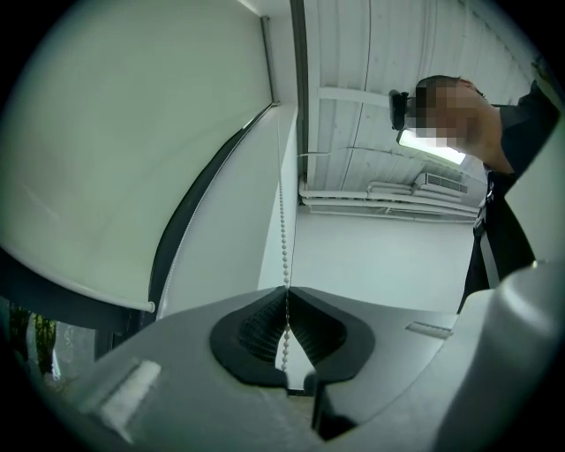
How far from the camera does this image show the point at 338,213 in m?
1.962

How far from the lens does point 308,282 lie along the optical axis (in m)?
1.615

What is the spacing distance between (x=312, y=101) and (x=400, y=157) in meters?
1.366

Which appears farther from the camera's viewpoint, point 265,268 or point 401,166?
point 401,166

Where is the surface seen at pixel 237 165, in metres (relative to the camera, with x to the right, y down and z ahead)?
(-0.160, -0.205, 0.437)

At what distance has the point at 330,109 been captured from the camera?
1097 millimetres

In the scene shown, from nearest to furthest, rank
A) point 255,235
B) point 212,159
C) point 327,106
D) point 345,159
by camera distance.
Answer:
point 255,235, point 212,159, point 327,106, point 345,159

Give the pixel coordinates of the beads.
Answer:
[282,229]

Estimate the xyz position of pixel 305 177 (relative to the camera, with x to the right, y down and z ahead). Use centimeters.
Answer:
(31.7, -64.0, 180.5)

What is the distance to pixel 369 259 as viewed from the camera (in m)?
1.641

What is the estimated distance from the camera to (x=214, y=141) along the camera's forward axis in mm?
404

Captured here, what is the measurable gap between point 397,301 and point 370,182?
1747 millimetres

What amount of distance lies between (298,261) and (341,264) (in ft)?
1.893

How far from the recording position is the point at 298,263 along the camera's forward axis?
174.8 cm

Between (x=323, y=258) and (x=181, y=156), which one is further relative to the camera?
(x=323, y=258)

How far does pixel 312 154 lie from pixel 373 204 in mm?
1131

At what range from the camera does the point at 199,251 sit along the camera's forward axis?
0.888 feet

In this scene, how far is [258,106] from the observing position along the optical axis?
25.99 inches
